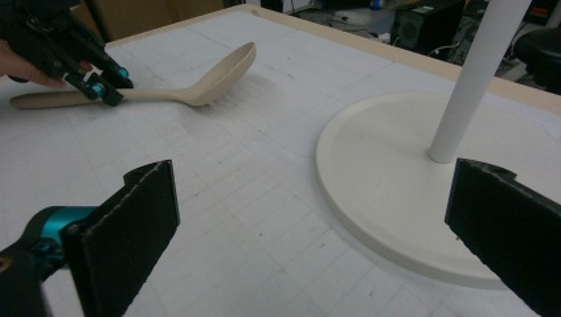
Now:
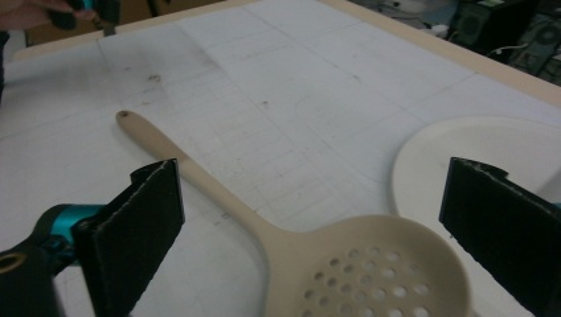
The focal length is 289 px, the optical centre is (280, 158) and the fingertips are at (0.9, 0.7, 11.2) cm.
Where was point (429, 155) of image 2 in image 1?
[349, 129]
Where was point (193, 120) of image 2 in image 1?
[140, 127]
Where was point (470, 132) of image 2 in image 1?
[384, 108]
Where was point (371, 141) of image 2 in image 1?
[301, 126]
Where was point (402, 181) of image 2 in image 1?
[324, 153]
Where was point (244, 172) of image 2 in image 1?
[186, 164]
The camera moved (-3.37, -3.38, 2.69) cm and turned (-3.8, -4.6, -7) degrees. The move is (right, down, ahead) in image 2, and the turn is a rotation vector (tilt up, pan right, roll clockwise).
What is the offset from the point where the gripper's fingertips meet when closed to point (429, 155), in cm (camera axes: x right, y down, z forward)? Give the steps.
In image 1: (349, 129)
Lens distortion: small
Without the rotation = (349, 129) rotated by (3.8, 4.6, 7) degrees = (379, 119)
Shift in x = 379 - 429 = -50 px
Pixels from centre = 379 - 280 = 99 px
Depth = (focal length × move right - pixels from centre × move ahead) / shift = (289 × (-3.37) - 99 × 2.69) / (-50) = (-973.93 - 266.31) / (-50) = -1240.24 / (-50) = 24.8 cm
Right of the camera = (x - centre x) × depth / focal length = (429 - 280) × 24.8 / 289 = 12.8 cm
Down from the camera = (y - centre y) × depth / focal length = (155 - 158) × 24.8 / 289 = -0.3 cm
Offset = (right, down, depth) - fingertips = (12.8, -0.3, 24.8) - (0.9, 0.7, 11.2) = (11.9, -1.0, 13.6) cm
Would closing now pinch that exact spot? no
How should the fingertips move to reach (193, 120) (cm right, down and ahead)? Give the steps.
In image 1: (140, 127)
Lens distortion: small
Without the rotation = (140, 127) rotated by (3.8, 4.6, 7) degrees = (172, 94)
Shift in y = 94 - 120 = -26 px
Pixels from centre = 94 - 158 = -64 px
Depth = (focal length × move down - pixels from centre × move ahead) / shift = (289 × (-3.38) - (-64) × 2.69) / (-26) = (-976.82 - (-172.16)) / (-26) = -804.66 / (-26) = 30.9 cm
Right of the camera = (x - centre x) × depth / focal length = (193 - 280) × 30.9 / 289 = -9.3 cm
Down from the camera = (y - centre y) × depth / focal length = (120 - 158) × 30.9 / 289 = -4.1 cm
Offset = (right, down, depth) - fingertips = (-9.3, -4.1, 30.9) - (0.9, 0.7, 11.2) = (-10.2, -4.8, 19.7) cm
Would closing now pinch that exact spot? no
